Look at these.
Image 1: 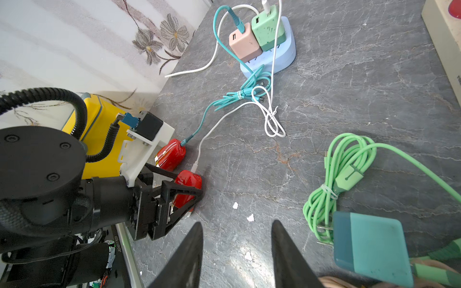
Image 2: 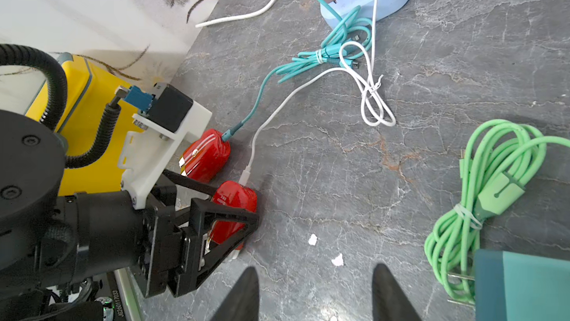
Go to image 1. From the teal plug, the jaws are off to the left as seen in the photo.
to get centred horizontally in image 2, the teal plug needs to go left.
